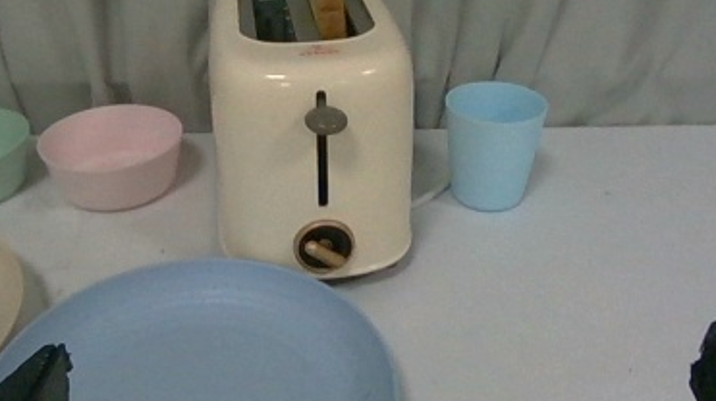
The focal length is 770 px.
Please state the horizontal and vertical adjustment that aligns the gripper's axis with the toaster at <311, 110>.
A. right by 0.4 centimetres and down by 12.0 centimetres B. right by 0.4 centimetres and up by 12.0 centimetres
A
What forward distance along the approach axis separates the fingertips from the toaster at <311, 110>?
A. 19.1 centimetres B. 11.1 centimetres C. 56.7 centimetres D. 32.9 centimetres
D
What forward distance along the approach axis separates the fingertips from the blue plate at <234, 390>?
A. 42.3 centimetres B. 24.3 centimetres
B
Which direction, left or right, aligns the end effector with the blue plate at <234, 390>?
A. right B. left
B
